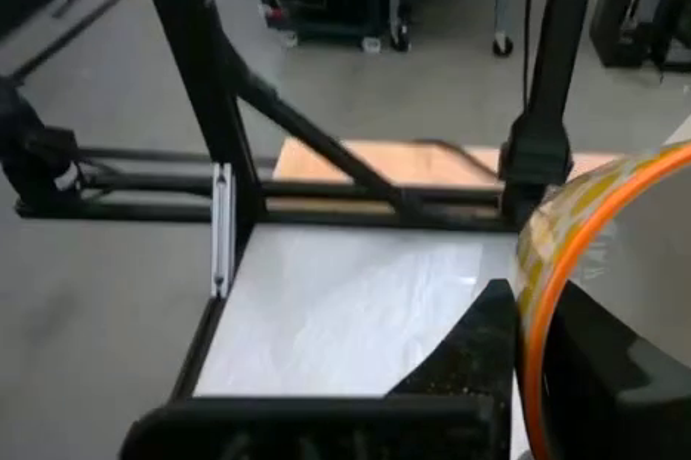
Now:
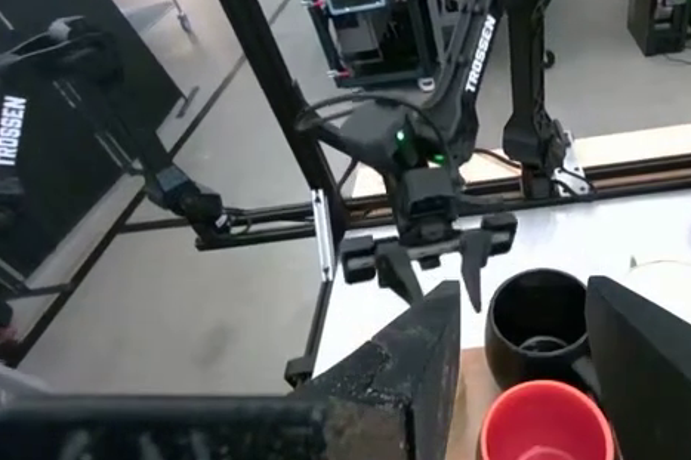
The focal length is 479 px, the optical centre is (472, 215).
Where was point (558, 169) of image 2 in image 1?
[549, 192]
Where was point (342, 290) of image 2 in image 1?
[240, 310]
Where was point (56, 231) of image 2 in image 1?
out of view
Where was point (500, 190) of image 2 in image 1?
[472, 203]
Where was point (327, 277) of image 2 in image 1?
[220, 289]
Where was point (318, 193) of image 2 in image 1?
[224, 169]
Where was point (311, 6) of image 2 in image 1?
out of view
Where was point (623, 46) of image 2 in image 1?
[583, 52]
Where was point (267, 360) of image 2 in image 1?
[125, 341]
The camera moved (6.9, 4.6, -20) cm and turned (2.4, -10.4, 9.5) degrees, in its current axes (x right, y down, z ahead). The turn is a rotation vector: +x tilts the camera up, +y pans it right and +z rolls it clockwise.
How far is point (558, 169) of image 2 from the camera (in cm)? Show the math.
Match in image 1: (549, 192)
Lens distortion: small
Without the rotation = (549, 192) rotated by (-2.4, 10.4, -9.5) degrees = (638, 191)
Disparity in x = 638 - 558 = 80 px
Pixels from centre = 638 - 472 = 166 px
Depth = (focal length * move right - pixels from centre * move ahead) / disparity = (479 * 6.9 - 166 * (-20)) / 80 = (3305.1 - (-3320)) / 80 = 6625.1 / 80 = 82.8 cm
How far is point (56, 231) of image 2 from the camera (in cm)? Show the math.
Match in image 1: out of view, so can't triangulate
Estimated depth: about 236.9 cm
